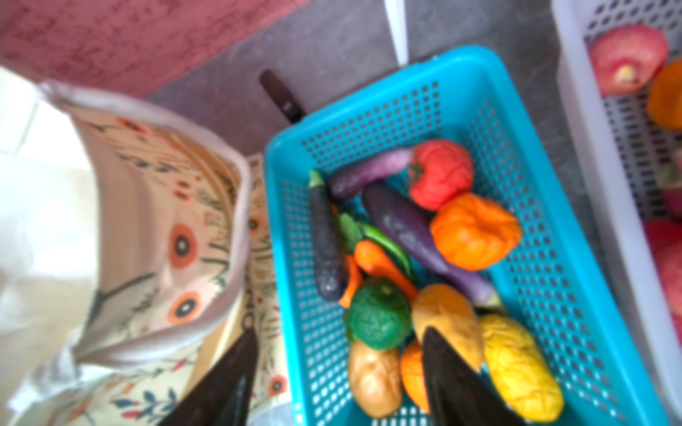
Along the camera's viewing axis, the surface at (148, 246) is six inches out.
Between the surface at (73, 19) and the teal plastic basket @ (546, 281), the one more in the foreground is the teal plastic basket @ (546, 281).
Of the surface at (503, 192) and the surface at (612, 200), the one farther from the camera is the surface at (503, 192).
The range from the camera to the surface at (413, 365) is ten inches.
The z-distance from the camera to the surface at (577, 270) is seven inches.
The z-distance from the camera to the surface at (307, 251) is twelve inches.
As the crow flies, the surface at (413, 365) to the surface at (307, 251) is six inches.
